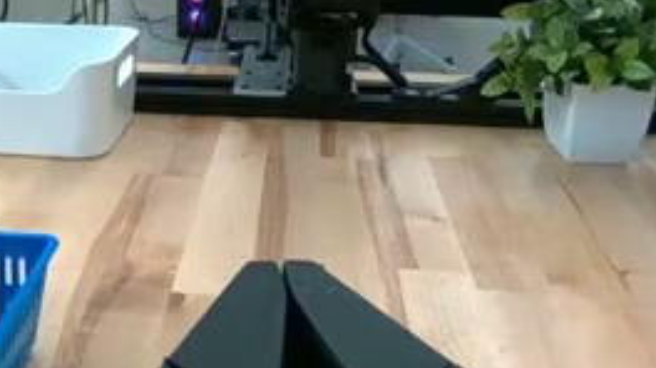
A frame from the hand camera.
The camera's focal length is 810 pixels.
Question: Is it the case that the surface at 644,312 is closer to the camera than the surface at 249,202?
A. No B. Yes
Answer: B

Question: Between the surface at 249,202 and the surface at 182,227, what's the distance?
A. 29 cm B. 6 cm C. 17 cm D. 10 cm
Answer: B

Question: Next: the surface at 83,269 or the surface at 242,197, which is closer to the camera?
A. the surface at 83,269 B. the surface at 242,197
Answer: A

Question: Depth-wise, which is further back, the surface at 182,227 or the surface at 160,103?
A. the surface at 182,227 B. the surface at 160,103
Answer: B

